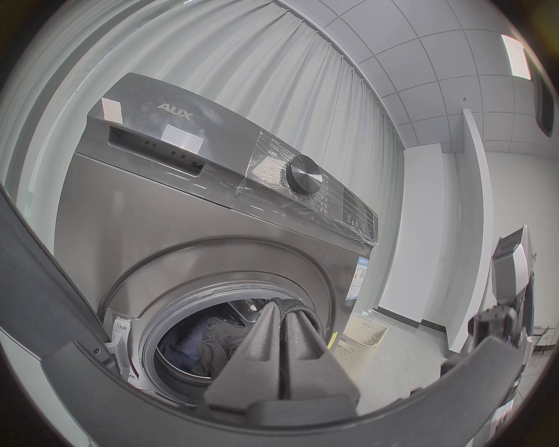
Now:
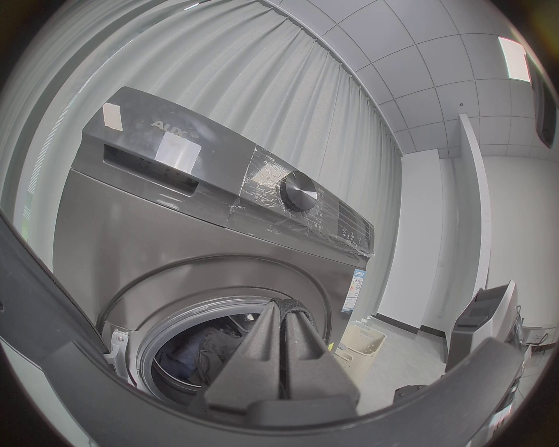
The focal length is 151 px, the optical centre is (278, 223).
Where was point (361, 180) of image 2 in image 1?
[364, 173]
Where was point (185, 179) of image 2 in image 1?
[190, 162]
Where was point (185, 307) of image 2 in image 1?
[189, 291]
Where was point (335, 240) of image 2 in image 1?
[340, 226]
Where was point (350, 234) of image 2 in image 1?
[355, 221]
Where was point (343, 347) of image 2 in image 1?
[346, 338]
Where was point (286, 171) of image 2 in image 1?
[292, 155]
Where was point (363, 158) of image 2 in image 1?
[365, 151]
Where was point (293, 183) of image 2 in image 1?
[298, 167]
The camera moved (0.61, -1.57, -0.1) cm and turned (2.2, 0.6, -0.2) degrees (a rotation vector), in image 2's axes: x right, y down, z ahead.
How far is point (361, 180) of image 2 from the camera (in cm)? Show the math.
Same point in image 1: (364, 173)
Lens distortion: too large to triangulate
Depth by eye ~ 136.2 cm
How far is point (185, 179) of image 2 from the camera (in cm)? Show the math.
Same point in image 1: (190, 162)
Lens distortion: too large to triangulate
Depth by eye ~ 14.4 cm
